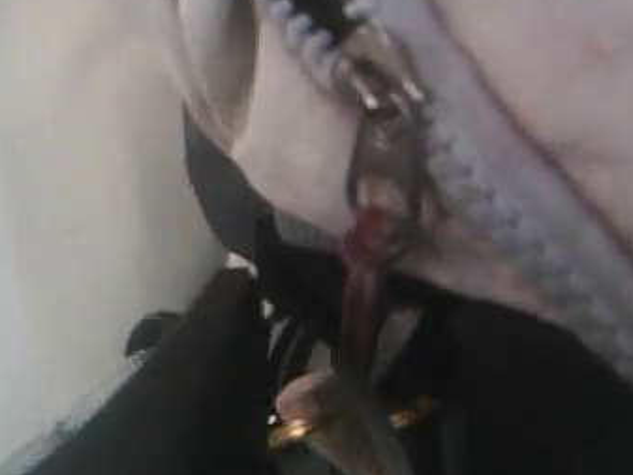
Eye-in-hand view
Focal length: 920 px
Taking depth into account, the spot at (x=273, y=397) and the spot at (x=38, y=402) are 10.2 cm apart.
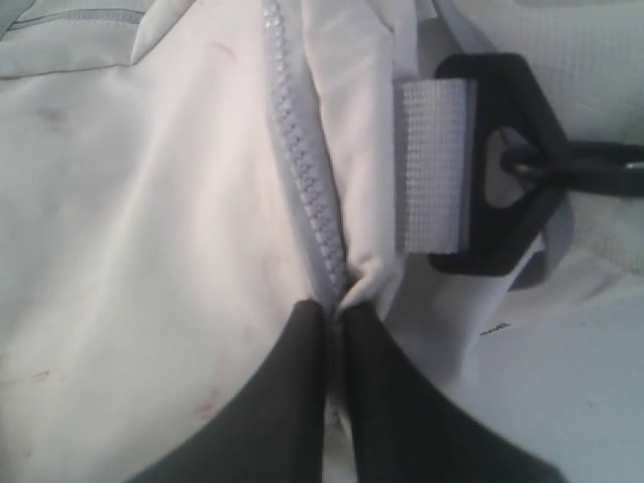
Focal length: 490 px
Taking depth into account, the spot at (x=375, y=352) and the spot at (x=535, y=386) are 16.7 cm apart.
